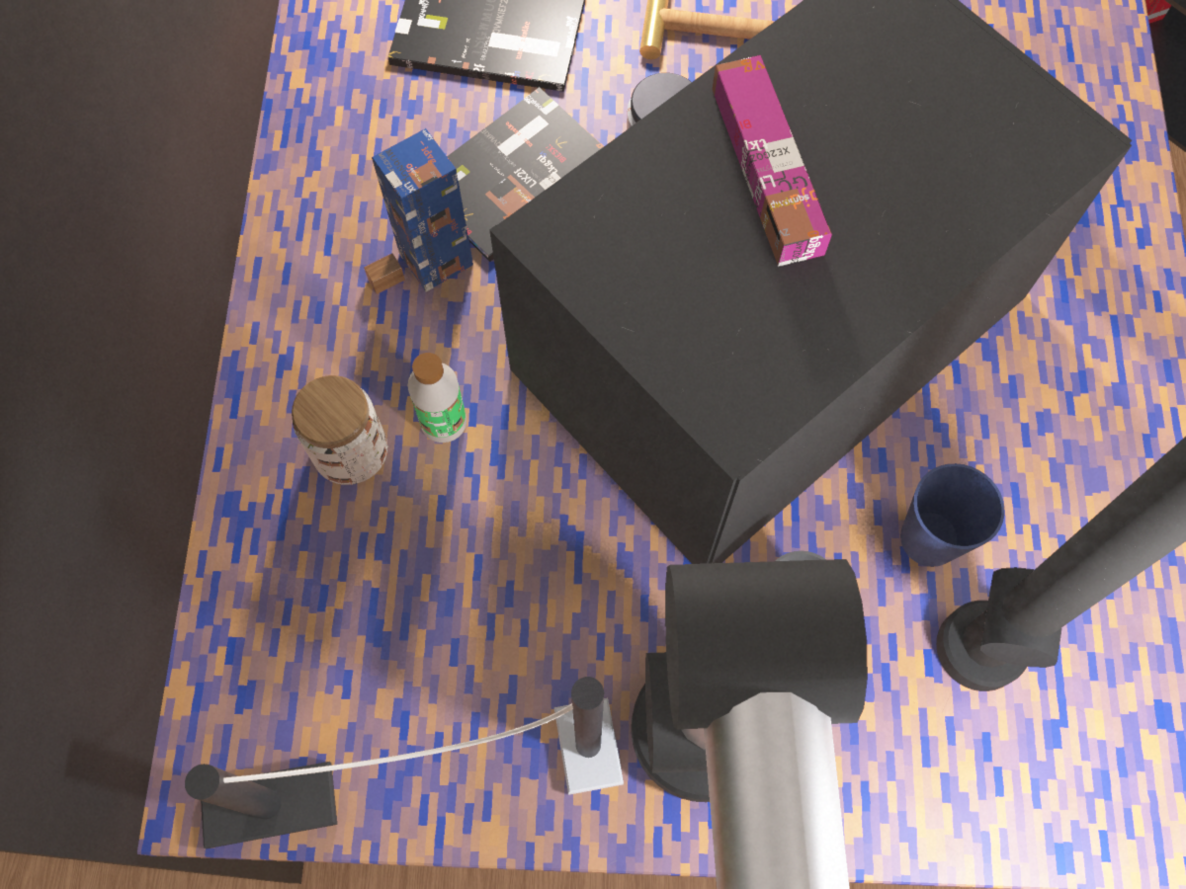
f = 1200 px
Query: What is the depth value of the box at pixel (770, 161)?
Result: 107 cm
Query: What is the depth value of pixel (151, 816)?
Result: 118 cm
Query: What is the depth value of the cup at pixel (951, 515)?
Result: 128 cm
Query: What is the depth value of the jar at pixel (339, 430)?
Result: 121 cm
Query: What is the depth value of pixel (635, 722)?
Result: 118 cm
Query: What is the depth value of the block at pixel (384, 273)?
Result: 137 cm
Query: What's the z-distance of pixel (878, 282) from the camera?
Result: 107 cm
